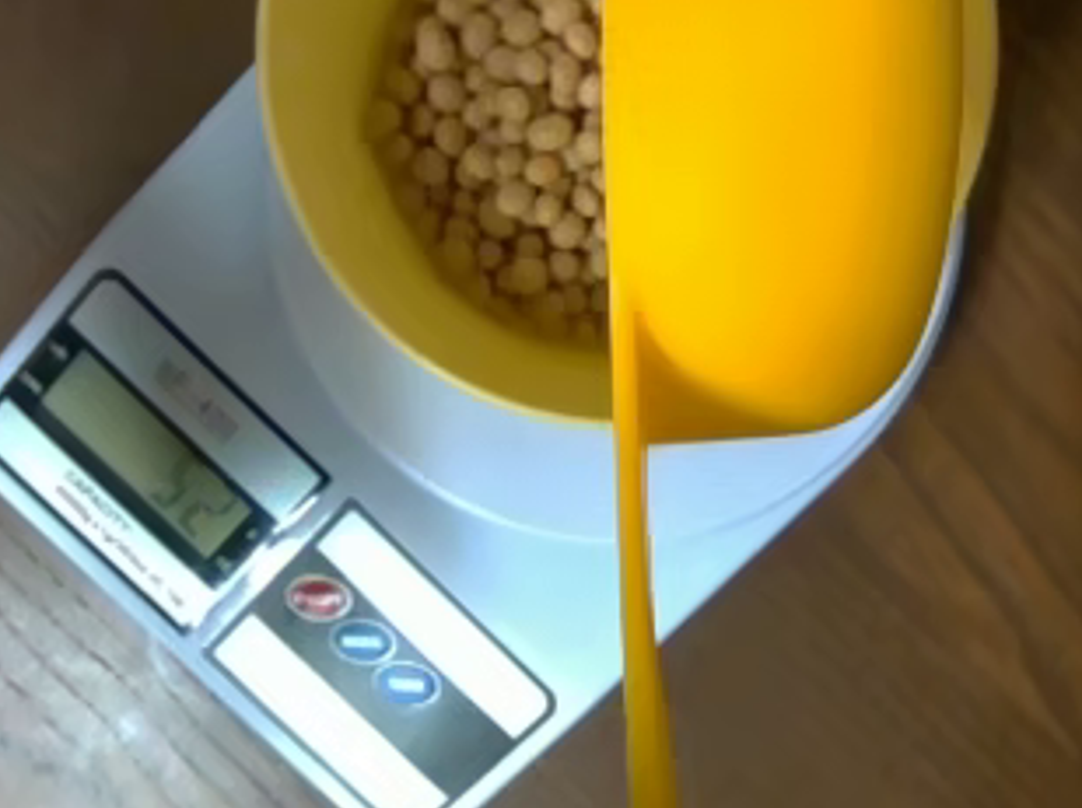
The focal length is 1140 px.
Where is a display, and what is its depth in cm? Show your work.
Pixel: (162, 466)
Edge pixels: (63, 376), (231, 534)
Size in the image = sqrt((231 - 63)^2 + (534 - 376)^2) = 231 px
Real size ≈ 5.1 cm
Depth = focal length * real size / size in the image = 1140 * 5.1 / 231 = 25.2 cm
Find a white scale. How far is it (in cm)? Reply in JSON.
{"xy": [334, 519], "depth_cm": 25.9}
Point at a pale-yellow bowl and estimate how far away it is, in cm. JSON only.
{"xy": [309, 40], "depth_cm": 19.1}
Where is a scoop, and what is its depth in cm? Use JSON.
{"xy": [775, 19], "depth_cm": 9.0}
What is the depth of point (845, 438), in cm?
24.0
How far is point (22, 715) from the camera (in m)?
0.289
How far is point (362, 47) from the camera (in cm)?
20.8
